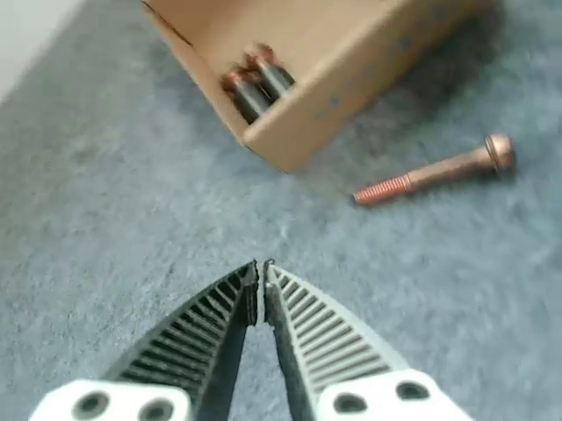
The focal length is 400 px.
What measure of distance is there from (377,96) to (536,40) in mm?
78

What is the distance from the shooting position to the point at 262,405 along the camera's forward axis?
215 mm

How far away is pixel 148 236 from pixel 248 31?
16.1 cm

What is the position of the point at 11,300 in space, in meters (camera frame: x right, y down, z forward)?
(-0.234, 0.078, 0.345)

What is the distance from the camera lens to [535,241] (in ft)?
0.57

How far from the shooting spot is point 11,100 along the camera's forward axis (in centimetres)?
42.5

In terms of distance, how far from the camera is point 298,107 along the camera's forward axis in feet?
0.63

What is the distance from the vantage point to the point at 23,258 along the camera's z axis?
1.147 ft

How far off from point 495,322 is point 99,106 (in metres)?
0.34

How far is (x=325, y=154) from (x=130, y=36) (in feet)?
0.76

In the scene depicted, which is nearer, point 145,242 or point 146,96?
point 145,242

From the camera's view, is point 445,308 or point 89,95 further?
point 89,95

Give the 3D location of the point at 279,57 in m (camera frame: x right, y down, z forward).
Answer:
(-0.001, -0.101, 0.261)

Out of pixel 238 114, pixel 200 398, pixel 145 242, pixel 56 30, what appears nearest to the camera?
pixel 200 398

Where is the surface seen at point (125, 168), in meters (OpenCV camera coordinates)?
(-0.122, -0.033, 0.311)

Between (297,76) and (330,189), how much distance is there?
79mm

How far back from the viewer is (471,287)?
18.0cm

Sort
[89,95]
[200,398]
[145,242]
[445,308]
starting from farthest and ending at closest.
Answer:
[89,95] > [145,242] > [445,308] > [200,398]

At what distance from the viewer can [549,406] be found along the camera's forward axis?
15.8 cm

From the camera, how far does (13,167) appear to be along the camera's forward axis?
1.287 ft

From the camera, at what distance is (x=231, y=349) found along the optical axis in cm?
10.2

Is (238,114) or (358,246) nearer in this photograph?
(358,246)

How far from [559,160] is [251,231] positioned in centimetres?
16.0
